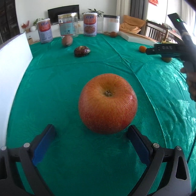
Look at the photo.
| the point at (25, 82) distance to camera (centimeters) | 16.3 |
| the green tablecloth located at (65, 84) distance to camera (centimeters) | 16.2 |
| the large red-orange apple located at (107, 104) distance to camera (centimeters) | 7.8 |
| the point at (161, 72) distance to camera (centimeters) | 21.7 |
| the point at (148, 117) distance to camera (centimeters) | 13.0 |
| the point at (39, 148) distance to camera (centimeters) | 6.3 |
